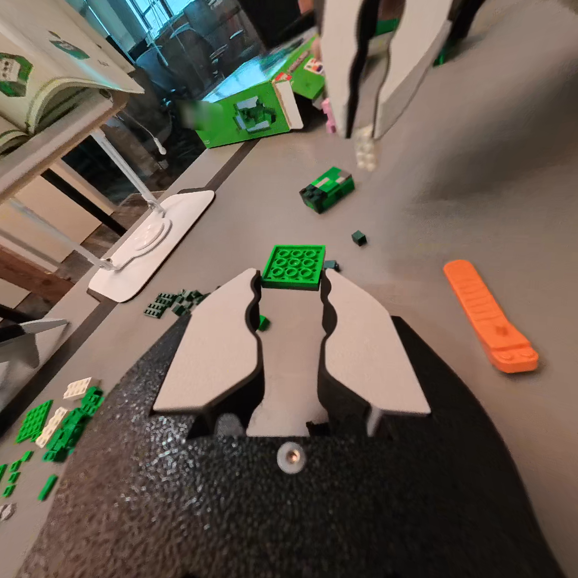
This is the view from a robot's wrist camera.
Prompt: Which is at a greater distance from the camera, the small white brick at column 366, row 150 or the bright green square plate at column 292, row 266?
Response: the small white brick

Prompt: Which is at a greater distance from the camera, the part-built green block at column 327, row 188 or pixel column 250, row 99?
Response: pixel column 250, row 99

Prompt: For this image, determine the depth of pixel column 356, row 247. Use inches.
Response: 8.3 in

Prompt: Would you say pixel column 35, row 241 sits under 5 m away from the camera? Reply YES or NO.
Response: YES

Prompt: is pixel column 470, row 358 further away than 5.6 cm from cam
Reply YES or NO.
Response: YES

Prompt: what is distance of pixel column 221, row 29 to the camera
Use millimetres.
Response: 2922 mm

